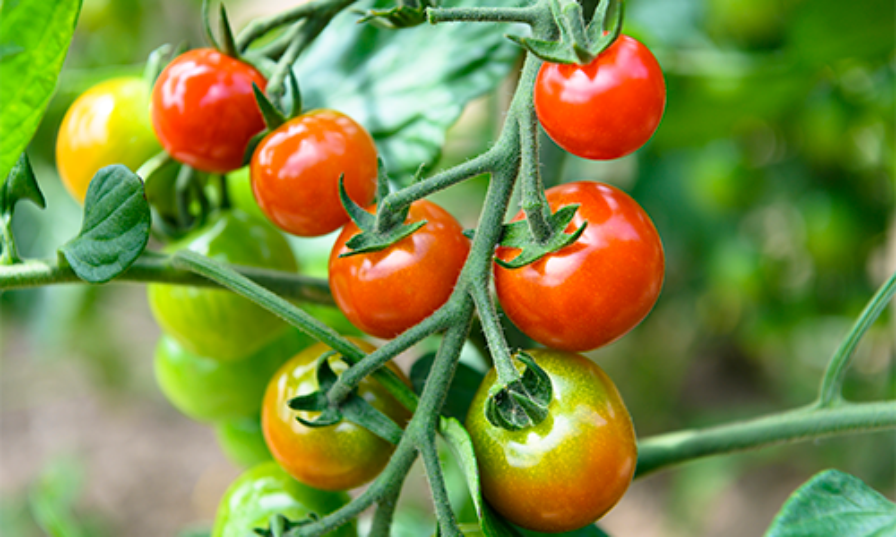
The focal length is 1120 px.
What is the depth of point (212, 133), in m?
0.21
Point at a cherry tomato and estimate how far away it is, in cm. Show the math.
Pixel: (586, 272)
Endpoints: (531, 337), (642, 210)
Size in pixels = √((642 - 531)² + (337 - 210)²) = 169 px
Physical size ≈ 2.8 cm
Distance from the camera = focal length × physical size / size in pixels = 1120 × 2.8 / 169 = 18.6 cm
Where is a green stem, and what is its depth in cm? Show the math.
Pixel: (289, 315)
Endpoints: (180, 251), (416, 396)
Size in pixels = √((416 - 180)² + (396 - 251)²) = 277 px
Physical size ≈ 4.8 cm
Distance from the camera = focal length × physical size / size in pixels = 1120 × 4.8 / 277 = 19.4 cm
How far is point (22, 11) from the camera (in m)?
0.17
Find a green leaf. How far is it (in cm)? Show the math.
Pixel: (110, 226)
Endpoints: (92, 281), (128, 170)
Size in pixels = √((128 - 92)² + (281 - 170)²) = 117 px
Physical size ≈ 2.0 cm
Distance from the camera = focal length × physical size / size in pixels = 1120 × 2.0 / 117 = 19.1 cm
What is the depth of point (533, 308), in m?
0.18
